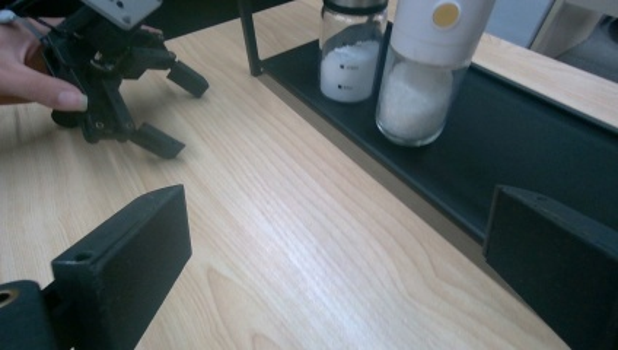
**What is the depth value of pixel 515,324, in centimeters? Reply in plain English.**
In this image, the depth of pixel 515,324 is roughly 18.7 cm.

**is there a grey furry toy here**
No

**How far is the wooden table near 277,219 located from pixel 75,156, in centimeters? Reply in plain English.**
Between the wooden table near 277,219 and pixel 75,156, the distance is 20.5 cm.

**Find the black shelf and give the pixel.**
509,153

